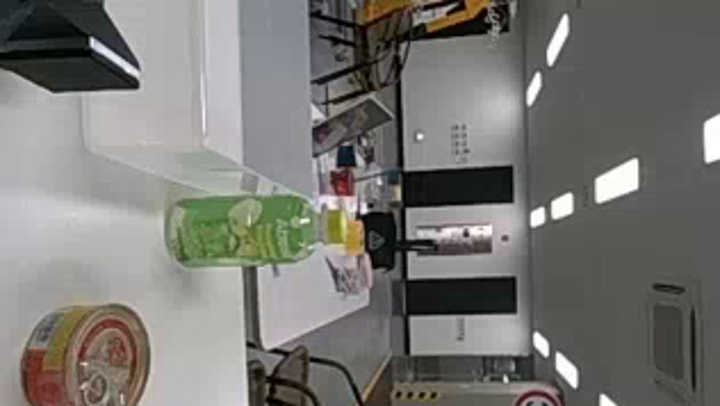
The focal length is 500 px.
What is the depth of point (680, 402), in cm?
325.5
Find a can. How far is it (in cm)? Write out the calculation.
Pixel: (87, 350)
Endpoints: (21, 366), (149, 366)
Span in pixels = 149 − 21 = 128 px
True span ≈ 7.8 cm
Depth = focal length × true span ÷ span in pixels = 500 × 7.8 ÷ 128 = 30.5 cm
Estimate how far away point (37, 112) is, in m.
0.294
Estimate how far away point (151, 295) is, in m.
0.403
